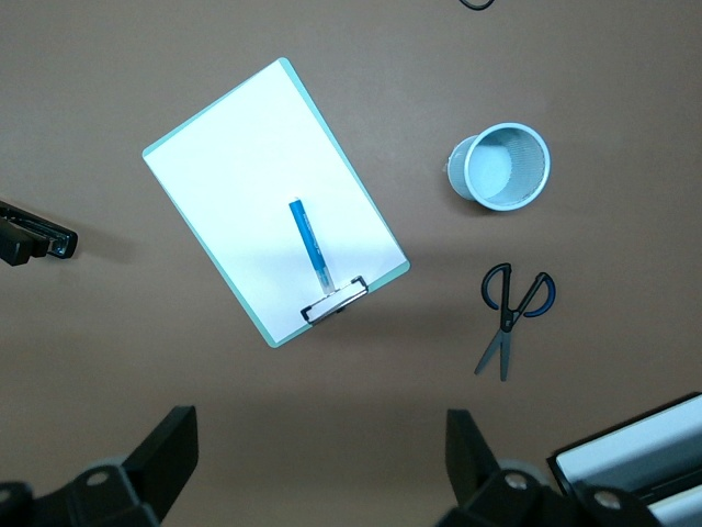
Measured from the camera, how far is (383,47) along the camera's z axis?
0.52 m

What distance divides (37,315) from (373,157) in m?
0.51

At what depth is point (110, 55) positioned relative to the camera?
0.52 m

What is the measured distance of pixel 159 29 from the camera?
20.31 inches

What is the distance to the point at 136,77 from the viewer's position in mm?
526

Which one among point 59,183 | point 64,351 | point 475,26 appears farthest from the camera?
point 64,351

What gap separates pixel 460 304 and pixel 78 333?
52.9 cm

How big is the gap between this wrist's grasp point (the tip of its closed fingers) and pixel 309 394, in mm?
454

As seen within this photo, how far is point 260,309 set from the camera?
1.886ft

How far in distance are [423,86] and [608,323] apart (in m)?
0.40

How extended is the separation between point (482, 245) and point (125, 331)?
0.50 m

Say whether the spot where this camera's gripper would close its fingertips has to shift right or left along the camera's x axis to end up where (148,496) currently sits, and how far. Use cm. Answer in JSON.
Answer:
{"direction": "left", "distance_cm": 4.5}

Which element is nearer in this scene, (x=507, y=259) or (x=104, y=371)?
(x=507, y=259)

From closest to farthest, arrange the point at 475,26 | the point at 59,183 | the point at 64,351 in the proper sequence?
the point at 475,26
the point at 59,183
the point at 64,351

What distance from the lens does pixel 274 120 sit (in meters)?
0.53

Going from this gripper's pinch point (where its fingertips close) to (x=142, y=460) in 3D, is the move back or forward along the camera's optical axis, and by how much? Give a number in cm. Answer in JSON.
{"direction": "back", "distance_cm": 4.9}

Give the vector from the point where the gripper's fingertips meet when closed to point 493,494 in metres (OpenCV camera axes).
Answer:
(0.044, -0.005, -0.063)

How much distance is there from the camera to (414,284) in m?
0.57

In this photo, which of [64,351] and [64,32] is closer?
[64,32]

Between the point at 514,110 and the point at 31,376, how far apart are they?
75.2 centimetres

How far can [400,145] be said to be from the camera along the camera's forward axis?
0.54 metres

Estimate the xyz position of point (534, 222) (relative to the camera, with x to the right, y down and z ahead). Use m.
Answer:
(0.235, -0.056, 0.549)

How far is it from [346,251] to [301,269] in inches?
2.53

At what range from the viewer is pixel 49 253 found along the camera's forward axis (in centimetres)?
55.4

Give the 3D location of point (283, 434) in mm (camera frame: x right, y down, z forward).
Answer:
(-101, 243, 609)

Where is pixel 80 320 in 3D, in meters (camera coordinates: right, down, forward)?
(-0.379, 0.076, 0.585)
